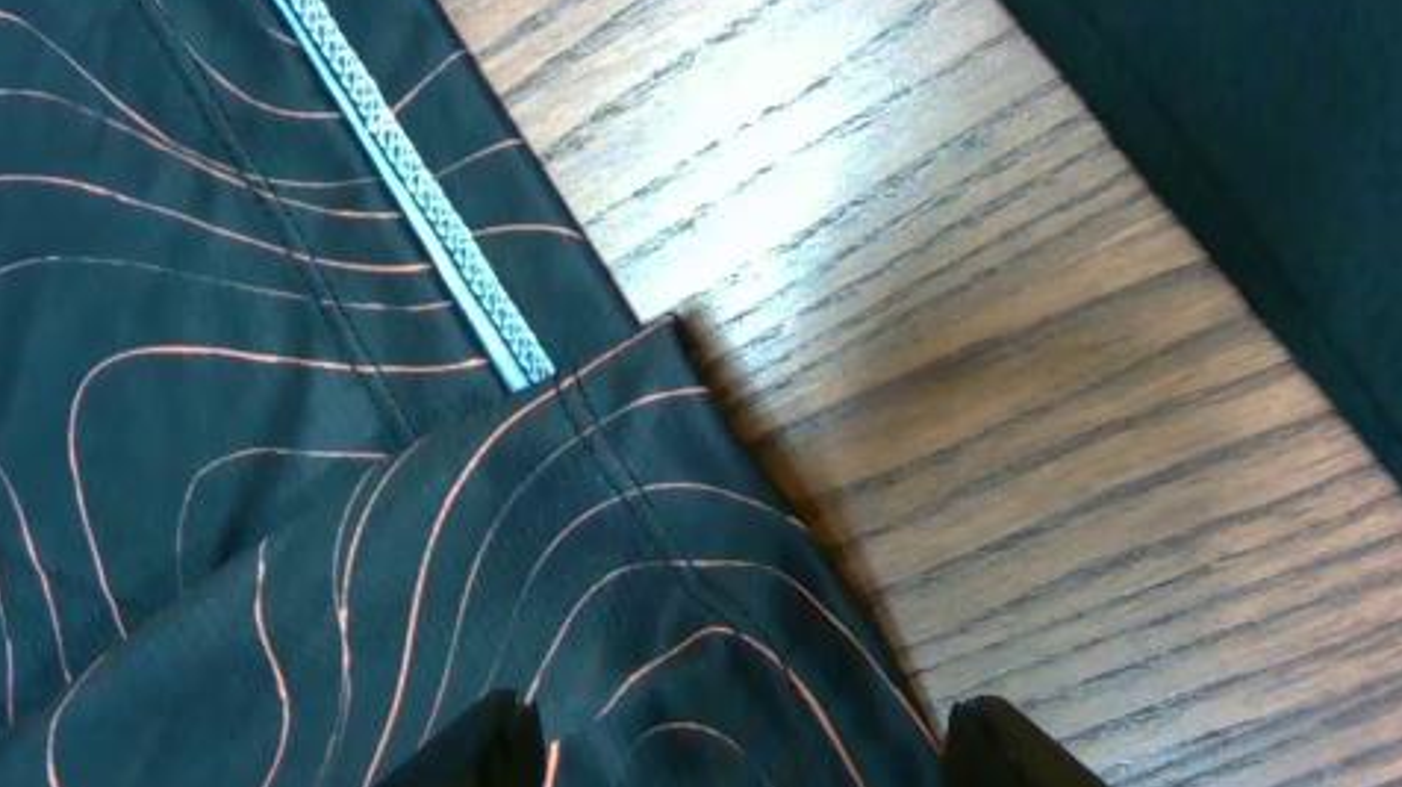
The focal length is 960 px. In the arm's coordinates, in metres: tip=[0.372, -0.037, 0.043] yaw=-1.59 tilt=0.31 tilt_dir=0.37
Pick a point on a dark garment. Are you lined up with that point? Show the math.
Dark garment: pixel (1368, 45)
Going straight down, the gripper lands at: (778, 584)
Offset right in the picture ≈ 0.075 m
Offset up in the picture ≈ 0.076 m
Picture right, in the arm's axes = (cos(yaw), sin(yaw)) = (cos(-1.59), sin(-1.59)) = (-0.019, -1.000)
Picture up, in the arm's axes = (-sin(yaw), cos(yaw)) = (1.000, -0.019)
Move = offset right * picture right + offset up * picture up = 0.075 * (-0.019, -1.000) + 0.076 * (1.000, -0.019) = (0.075, -0.076) m
Target = tip + move = (0.372, -0.037) + (0.075, -0.076) = (0.447, -0.113) m
Distance to move = sqrt(0.075^2 + (-0.076)^2) = 0.107 m
Lined up (within 0.02 m)? 0.107 >= 0.02, so no
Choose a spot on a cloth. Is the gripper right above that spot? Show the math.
Cloth: pixel (207, 532)
Going straight down, the gripper lands at: (778, 584)
Offset right in the picture ≈ -0.095 m
Offset up in the picture ≈ 0.002 m
Picture right, in the arm's axes = (cos(yaw), sin(yaw)) = (cos(-1.59), sin(-1.59)) = (-0.019, -1.000)
Picture up, in the arm's axes = (-sin(yaw), cos(yaw)) = (1.000, -0.019)
Move = offset right * picture right + offset up * picture up = -0.095 * (-0.019, -1.000) + 0.002 * (1.000, -0.019) = (0.004, 0.095) m
Target = tip + move = (0.372, -0.037) + (0.004, 0.095) = (0.376, 0.058) m
Distance to move = sqrt(0.004^2 + 0.095^2) = 0.095 m
Lined up (within 0.02 m)? 0.095 >= 0.02, so no
